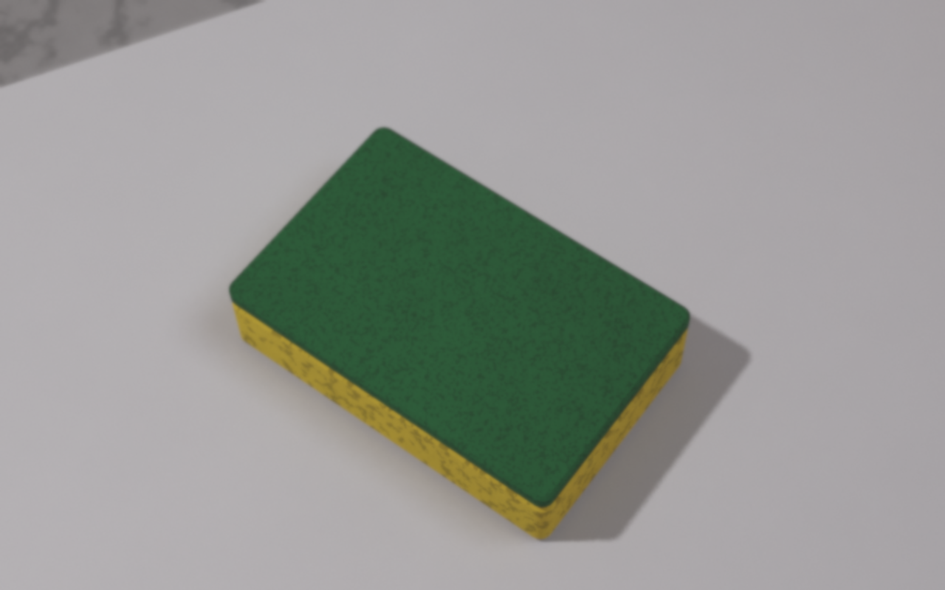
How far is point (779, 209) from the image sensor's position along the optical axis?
521 mm

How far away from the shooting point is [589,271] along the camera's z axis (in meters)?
0.476

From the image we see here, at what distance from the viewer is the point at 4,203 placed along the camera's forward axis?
0.525m

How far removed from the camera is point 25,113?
1.780 ft

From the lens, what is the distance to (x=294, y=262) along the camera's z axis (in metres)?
0.479

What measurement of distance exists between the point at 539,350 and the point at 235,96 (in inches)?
5.83

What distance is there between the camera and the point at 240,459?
18.89 inches

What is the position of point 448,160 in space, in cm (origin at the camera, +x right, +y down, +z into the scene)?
(-0.8, -4.2, 53.1)

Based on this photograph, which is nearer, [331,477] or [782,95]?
[331,477]

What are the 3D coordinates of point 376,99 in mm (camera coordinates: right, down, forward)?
(-31, -63, 544)

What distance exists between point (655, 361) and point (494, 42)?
0.473 ft

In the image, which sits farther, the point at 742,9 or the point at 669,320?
the point at 742,9

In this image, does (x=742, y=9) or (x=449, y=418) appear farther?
(x=742, y=9)

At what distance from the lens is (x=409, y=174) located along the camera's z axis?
0.494 meters

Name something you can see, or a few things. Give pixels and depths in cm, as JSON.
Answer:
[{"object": "sponge", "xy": [461, 328], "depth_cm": 46.7}]

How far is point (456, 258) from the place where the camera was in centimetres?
47.9

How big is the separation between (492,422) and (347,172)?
9.2 centimetres

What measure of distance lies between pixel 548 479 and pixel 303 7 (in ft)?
0.666
